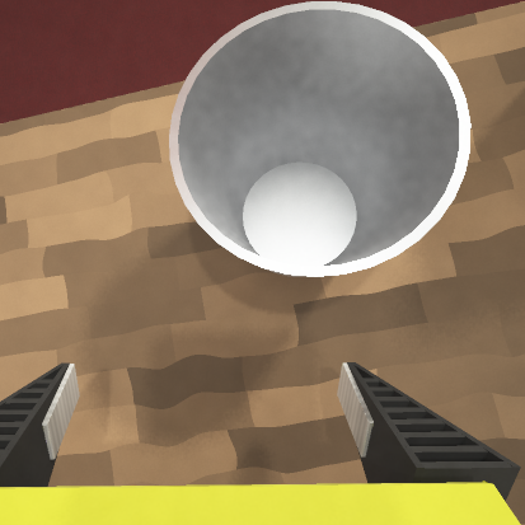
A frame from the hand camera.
Prompt: Tell me the sideways distance I'd have to cover to line up with the cup. Give it in centimetres. A rough figure will do. Say it as you would aloud.
Response: Right five centimetres.

Prompt: How much space is there between your fingertips and pixel (18, 212)? Give it in centimetres. A rough figure will do. Say it as you would aloud.
Response: Sixteen centimetres.

Prompt: How far is pixel (111, 423) displaced vertically from the end effector's aim, in the end effector frame? Give it in centimetres. A rough figure will do. Say it as you would aloud.
Response: Down six centimetres.

Prompt: Could you estimate how far pixel (78, 301) is from the fingertips of the gripper? Give it in centimetres. A rough figure will do. Say it as you would aloud.
Response: Eleven centimetres.

Prompt: Which way should the end effector shift to line up with pixel (111, 423), left or right?
Response: Left.

